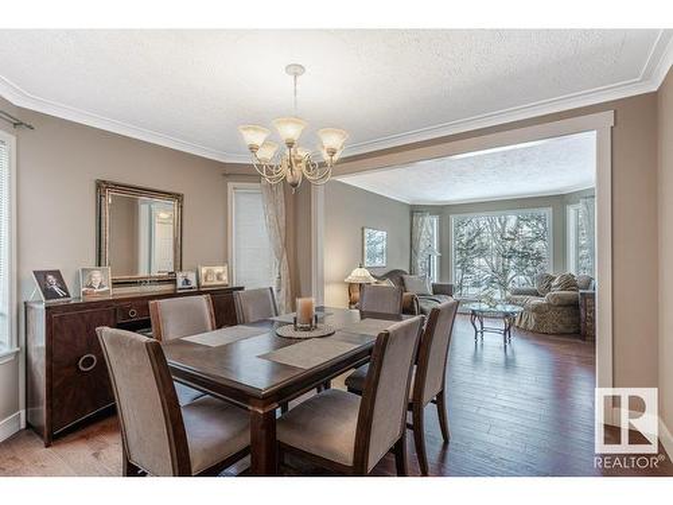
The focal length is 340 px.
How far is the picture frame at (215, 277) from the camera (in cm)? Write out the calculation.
Opposite edges: (198, 276), (228, 276)
True size ≈ 32.9 cm
Size in pixels = 228 - 198 = 30 px
Distance from the camera = focal length · true size / size in pixels = 340 · 32.9 / 30 = 372.9 cm
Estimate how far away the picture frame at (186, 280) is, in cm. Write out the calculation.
Opposite edges: (175, 280), (197, 280)
True size ≈ 22.3 cm
Size in pixels = 197 - 175 = 22 px
Distance from the camera = focal length · true size / size in pixels = 340 · 22.3 / 22 = 344.6 cm
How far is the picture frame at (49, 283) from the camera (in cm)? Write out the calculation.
Opposite edges: (32, 271), (70, 296)
True size ≈ 33.7 cm
Size in pixels = √((70 - 32)² + (296 - 271)²) = 45 px
Distance from the camera = focal length · true size / size in pixels = 340 · 33.7 / 45 = 254.6 cm
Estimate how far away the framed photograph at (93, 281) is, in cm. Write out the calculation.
Opposite edges: (79, 281), (111, 281)
True size ≈ 26.4 cm
Size in pixels = 111 - 79 = 32 px
Distance from the camera = focal length · true size / size in pixels = 340 · 26.4 / 32 = 280.5 cm
